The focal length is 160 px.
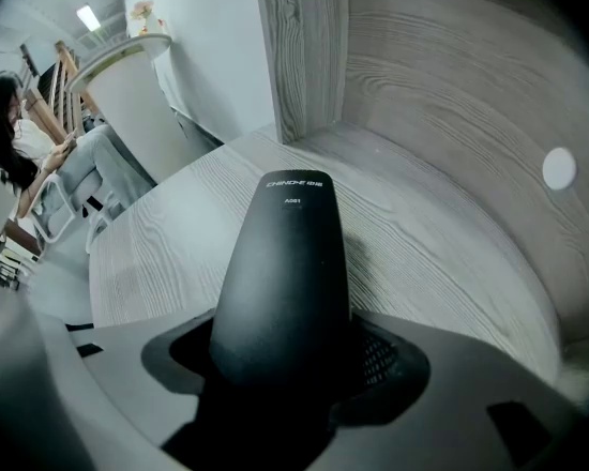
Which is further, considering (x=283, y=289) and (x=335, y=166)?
(x=335, y=166)

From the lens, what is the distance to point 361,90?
0.178 metres

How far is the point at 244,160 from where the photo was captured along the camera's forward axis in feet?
0.622

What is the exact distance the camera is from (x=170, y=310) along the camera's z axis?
0.350 ft

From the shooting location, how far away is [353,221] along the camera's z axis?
141 mm

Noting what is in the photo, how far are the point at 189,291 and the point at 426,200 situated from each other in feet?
0.820

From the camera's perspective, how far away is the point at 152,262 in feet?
0.415

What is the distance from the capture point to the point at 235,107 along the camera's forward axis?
0.486 m

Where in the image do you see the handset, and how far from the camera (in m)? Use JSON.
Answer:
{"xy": [285, 262], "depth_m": 0.084}

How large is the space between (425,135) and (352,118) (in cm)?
11.7

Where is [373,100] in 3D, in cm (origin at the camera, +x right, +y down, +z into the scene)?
(11.7, -19.3, 17.8)

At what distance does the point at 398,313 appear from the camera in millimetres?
104

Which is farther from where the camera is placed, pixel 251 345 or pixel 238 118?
pixel 238 118

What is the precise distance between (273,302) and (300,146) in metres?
0.197

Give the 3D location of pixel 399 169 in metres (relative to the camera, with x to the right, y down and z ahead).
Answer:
(0.132, -0.080, 0.173)

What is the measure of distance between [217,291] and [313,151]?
190mm

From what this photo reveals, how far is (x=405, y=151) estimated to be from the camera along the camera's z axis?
0.630 feet

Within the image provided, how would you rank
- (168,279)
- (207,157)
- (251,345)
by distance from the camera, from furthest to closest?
(207,157) > (168,279) > (251,345)
